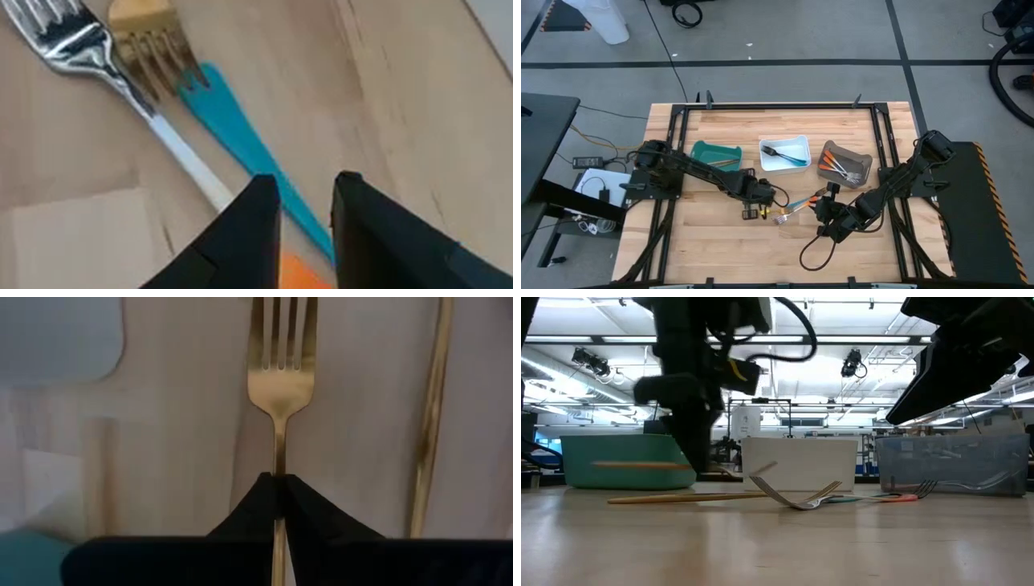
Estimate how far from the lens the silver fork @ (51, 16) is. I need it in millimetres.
204 millimeters
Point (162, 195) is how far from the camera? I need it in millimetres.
191 millimeters
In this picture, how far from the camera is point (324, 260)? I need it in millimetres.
196 millimeters
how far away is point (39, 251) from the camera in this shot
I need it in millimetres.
175 millimeters
